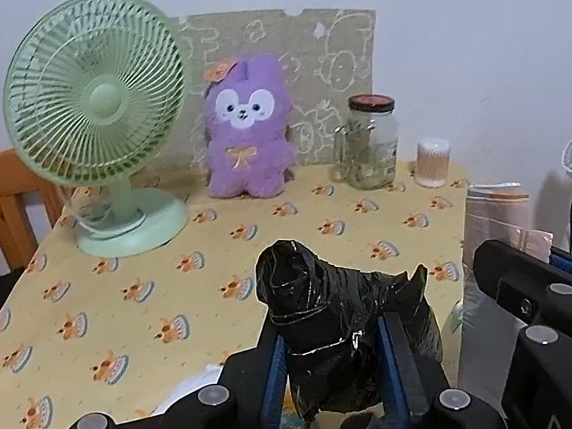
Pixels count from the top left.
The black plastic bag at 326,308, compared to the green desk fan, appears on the right side in the image.
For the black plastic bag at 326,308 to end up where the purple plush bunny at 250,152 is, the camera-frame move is 4.6 inches to the left, 4.7 inches up and 18.9 inches forward.
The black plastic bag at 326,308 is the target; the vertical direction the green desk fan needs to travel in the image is down.
